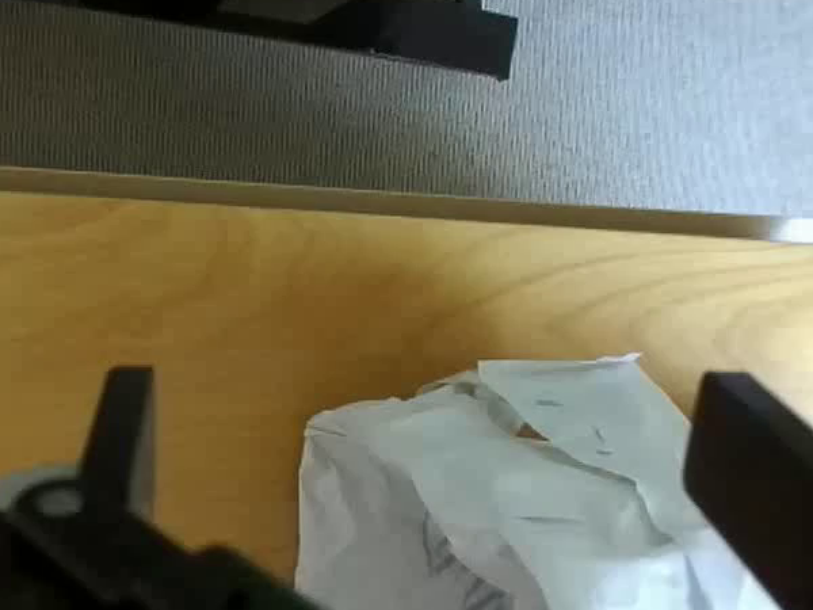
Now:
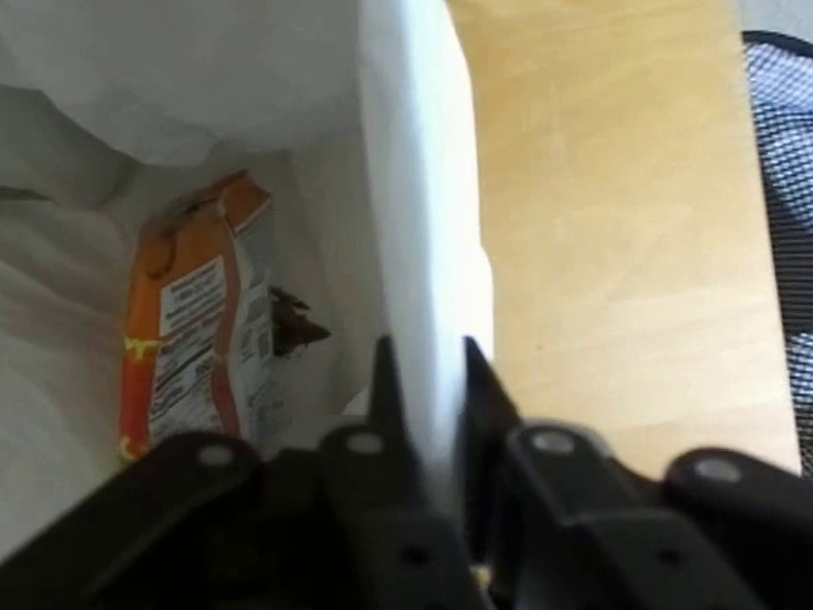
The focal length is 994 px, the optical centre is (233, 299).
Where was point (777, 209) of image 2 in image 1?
hidden
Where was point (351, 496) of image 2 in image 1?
on the gripper
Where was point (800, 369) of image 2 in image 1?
hidden
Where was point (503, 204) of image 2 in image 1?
hidden
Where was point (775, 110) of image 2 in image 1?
hidden
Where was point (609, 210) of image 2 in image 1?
hidden
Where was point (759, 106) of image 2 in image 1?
hidden
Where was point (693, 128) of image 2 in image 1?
hidden
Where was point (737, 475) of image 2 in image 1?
on the gripper
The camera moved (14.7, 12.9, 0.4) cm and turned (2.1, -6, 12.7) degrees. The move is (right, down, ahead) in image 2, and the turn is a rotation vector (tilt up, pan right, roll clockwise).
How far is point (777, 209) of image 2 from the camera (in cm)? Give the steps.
In image 1: hidden, so can't triangulate
Estimated depth: about 86.2 cm
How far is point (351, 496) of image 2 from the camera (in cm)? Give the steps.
In image 1: it moves with the camera, so can't triangulate
Estimated depth: about 11.6 cm
